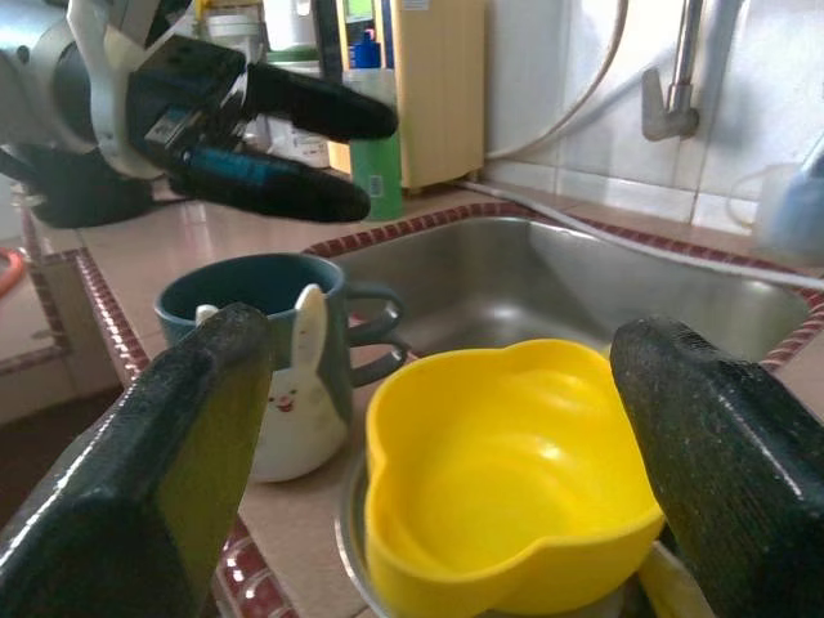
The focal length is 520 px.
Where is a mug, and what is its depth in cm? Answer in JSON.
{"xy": [301, 437], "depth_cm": 23.0}
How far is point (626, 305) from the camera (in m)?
0.583
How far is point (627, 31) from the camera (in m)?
0.578
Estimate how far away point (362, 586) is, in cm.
19.3
